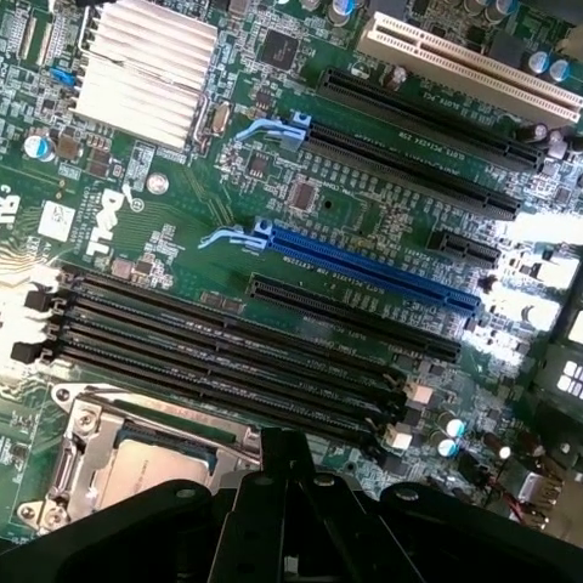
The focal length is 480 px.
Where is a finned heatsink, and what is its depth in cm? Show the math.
Pixel: (148, 73)
Edges: (81, 53), (204, 86)
Size in the image = √((204 - 81)² + (86 - 53)²) = 127 px
Real size ≈ 4.6 cm
Distance from the camera = focal length × real size / size in the image = 480 × 4.6 / 127 = 17.4 cm
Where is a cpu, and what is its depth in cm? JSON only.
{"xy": [152, 468], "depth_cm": 19.4}
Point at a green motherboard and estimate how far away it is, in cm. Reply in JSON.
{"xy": [174, 219], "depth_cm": 18.5}
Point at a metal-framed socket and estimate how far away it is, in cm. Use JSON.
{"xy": [89, 456], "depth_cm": 19.2}
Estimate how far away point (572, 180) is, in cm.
19.3
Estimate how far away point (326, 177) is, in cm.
18.6
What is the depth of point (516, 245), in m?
0.196
